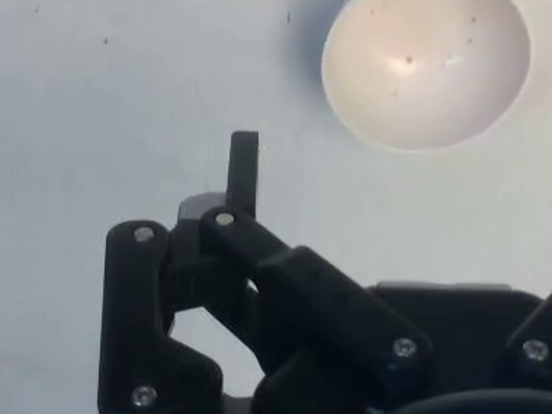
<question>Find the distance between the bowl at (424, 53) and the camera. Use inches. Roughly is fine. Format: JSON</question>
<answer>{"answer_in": 22}</answer>
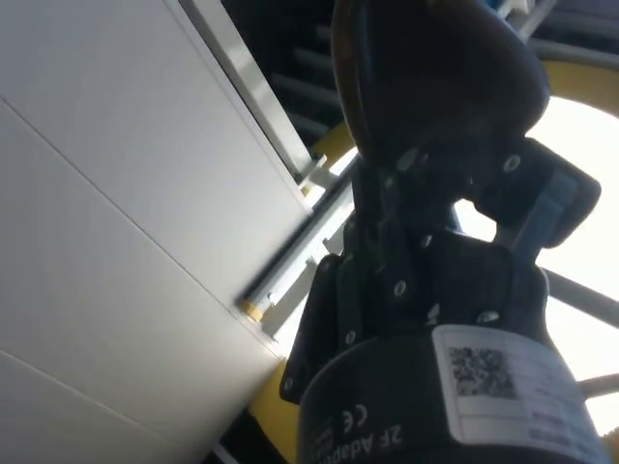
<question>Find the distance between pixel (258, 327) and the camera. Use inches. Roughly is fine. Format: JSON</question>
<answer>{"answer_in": 66}</answer>
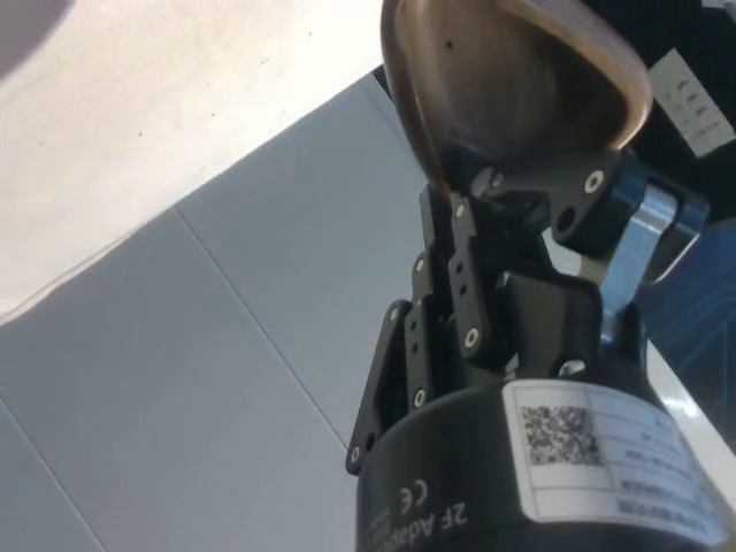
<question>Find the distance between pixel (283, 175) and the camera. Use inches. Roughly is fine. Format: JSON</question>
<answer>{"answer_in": 44}</answer>
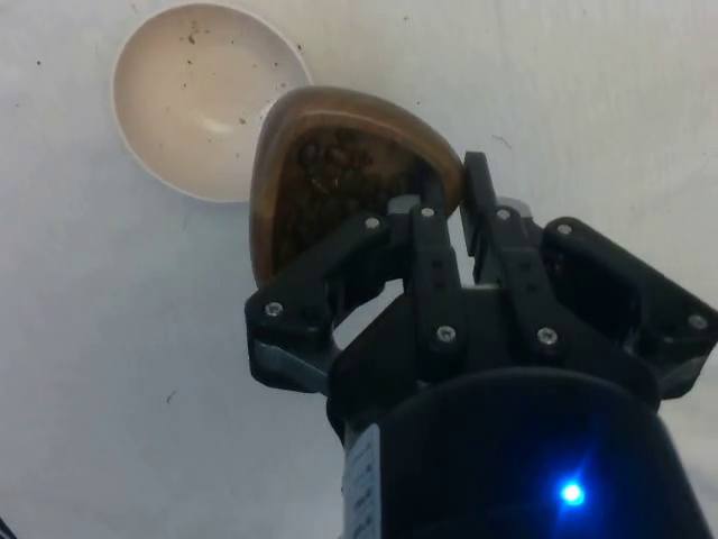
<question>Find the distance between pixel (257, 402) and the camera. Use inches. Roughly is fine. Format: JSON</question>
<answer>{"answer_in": 24}</answer>
